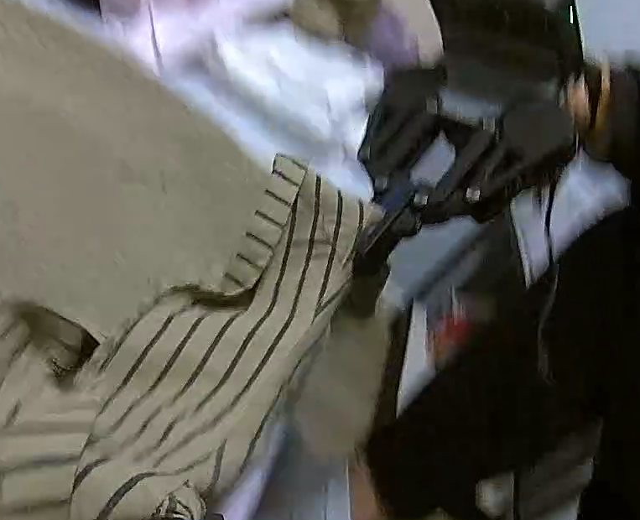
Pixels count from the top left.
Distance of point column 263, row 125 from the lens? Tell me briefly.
Roughly 66.2 cm.
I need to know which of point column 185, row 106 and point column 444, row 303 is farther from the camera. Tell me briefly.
Point column 444, row 303 is more distant.
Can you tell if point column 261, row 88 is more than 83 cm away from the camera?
No.
